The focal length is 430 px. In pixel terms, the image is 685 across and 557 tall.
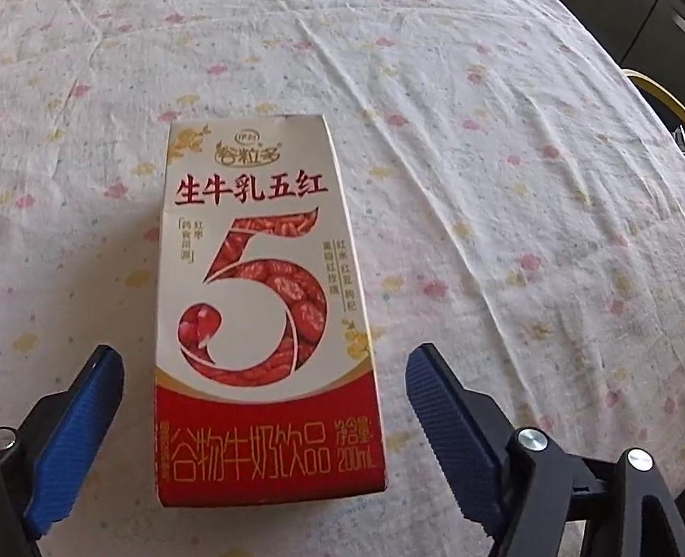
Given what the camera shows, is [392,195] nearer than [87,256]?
No

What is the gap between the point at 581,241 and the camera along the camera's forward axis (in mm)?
181

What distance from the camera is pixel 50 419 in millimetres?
68

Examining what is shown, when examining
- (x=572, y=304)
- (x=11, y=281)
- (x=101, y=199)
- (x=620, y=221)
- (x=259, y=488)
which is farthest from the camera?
(x=620, y=221)

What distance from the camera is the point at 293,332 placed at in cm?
10.0

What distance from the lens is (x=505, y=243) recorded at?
17.0cm

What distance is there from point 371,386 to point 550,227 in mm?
131

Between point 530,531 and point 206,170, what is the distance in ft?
0.387

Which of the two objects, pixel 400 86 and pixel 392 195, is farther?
pixel 400 86

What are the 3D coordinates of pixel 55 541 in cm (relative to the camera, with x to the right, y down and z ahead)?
(-8.2, 8.5, 9.1)

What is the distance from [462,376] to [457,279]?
3.7 cm

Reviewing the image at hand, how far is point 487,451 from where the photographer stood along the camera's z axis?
0.078m

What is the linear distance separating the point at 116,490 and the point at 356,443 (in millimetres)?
76

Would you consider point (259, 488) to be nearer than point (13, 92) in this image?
Yes

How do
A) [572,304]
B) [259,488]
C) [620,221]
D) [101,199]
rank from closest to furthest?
[259,488] → [101,199] → [572,304] → [620,221]

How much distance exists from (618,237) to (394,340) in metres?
0.141

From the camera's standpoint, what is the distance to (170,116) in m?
0.165

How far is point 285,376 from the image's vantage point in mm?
94

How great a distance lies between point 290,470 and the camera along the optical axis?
0.279 feet

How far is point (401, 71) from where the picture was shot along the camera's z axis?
8.11 inches

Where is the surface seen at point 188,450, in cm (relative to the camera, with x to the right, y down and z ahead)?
(-3.1, 3.8, 8.2)

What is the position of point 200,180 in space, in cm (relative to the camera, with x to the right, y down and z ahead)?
(-4.0, -2.8, 11.4)

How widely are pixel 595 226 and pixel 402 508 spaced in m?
0.158
